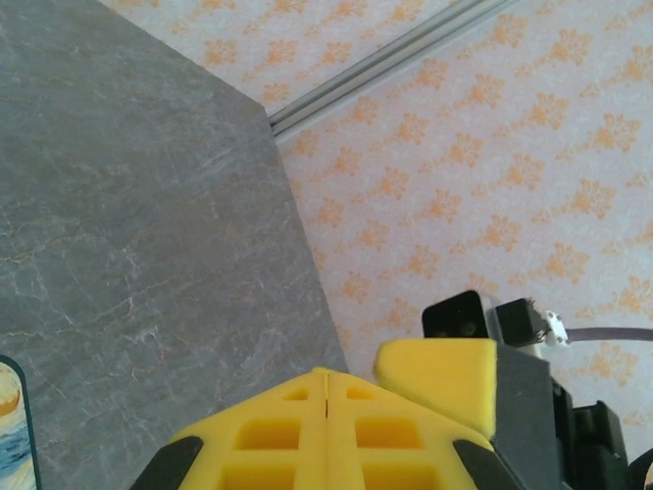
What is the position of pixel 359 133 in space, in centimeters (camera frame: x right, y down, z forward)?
(6.7, -19.9, 70.8)

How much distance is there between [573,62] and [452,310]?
0.53m

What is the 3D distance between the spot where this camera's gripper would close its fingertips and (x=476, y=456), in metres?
0.04

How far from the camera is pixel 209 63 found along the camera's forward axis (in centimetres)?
58.4

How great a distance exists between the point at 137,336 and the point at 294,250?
0.32 meters

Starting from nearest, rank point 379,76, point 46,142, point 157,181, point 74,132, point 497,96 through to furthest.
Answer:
point 46,142 → point 74,132 → point 157,181 → point 497,96 → point 379,76

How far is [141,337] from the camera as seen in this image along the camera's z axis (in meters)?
0.33

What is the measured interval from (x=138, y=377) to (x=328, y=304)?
1.215 feet

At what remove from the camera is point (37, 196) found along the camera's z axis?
29.4 centimetres

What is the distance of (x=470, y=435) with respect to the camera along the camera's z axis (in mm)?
64

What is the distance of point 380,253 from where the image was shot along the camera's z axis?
67.6 centimetres

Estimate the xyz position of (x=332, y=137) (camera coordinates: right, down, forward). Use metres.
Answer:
(0.019, -0.198, 0.731)

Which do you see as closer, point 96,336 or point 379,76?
point 96,336

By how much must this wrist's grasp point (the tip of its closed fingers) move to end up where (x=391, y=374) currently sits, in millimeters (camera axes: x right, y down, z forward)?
(21, 6, 34)

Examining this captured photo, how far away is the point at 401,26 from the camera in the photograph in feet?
2.08

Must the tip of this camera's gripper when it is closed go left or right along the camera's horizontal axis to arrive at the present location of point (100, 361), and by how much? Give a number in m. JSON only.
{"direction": "left", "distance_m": 0.162}

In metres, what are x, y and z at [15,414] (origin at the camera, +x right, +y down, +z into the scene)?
(-0.131, 0.072, 0.170)

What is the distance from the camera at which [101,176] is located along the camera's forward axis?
35.2 centimetres

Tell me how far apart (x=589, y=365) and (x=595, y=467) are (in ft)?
1.60

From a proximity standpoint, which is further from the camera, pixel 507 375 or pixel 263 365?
pixel 263 365

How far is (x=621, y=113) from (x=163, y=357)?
0.64m

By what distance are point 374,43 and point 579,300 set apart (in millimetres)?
499

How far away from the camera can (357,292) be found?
686 mm

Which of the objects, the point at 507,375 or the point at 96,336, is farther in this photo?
the point at 96,336

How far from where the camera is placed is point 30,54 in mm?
334

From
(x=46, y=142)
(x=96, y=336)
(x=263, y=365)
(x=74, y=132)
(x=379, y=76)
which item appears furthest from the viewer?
(x=379, y=76)

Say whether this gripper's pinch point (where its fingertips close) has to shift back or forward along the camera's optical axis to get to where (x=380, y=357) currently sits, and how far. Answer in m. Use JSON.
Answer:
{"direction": "forward", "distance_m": 0.040}
